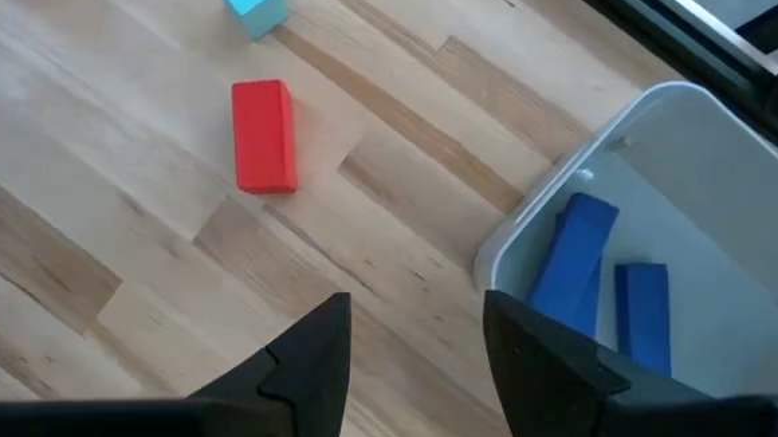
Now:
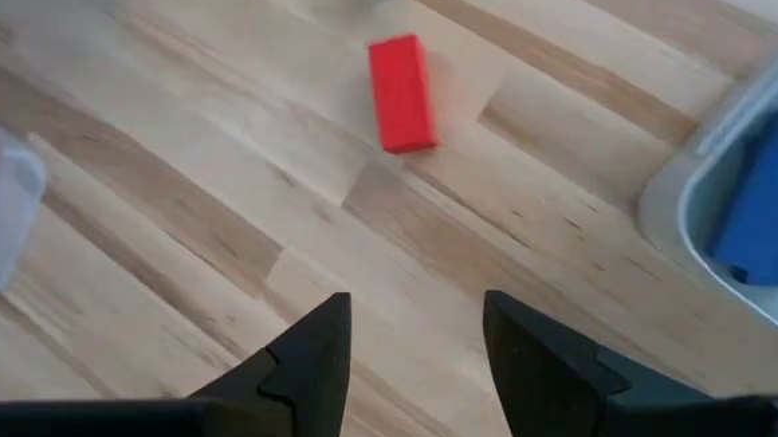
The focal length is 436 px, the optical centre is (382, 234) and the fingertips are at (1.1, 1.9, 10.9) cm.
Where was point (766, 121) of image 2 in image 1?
[568, 200]
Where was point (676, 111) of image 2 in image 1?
[508, 185]
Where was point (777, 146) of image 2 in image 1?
[575, 222]
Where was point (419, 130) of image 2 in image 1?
[279, 173]
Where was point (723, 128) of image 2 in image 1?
[535, 202]
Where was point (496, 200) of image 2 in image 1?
[350, 248]
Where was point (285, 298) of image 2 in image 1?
[118, 337]
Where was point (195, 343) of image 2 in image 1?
out of view
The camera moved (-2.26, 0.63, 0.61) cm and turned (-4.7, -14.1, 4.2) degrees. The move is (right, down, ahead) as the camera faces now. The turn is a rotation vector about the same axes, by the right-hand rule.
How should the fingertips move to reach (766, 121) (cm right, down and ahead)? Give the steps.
Same point in image 1: (568, 200)
Lens distortion: too large to triangulate
Depth by eye: about 20.9 cm
Right of the camera: about 18.7 cm
Down from the camera: about -5.5 cm
From the fingertips = (right, down, depth) - fingertips = (18.7, -5.5, 20.9) - (1.1, 1.9, 10.9) = (17.6, -7.4, 10.0) cm
Would closing now pinch that exact spot? no
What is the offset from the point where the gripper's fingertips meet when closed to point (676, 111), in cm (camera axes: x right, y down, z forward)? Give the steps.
Same point in image 1: (508, 185)
Lens distortion: too large to triangulate
Depth by eye: about 24.0 cm
Right of the camera: about 16.4 cm
Down from the camera: about -6.9 cm
From the fingertips = (right, down, depth) - fingertips = (16.4, -6.9, 24.0) - (1.1, 1.9, 10.9) = (15.3, -8.8, 13.1) cm
Would closing now pinch that exact spot? no
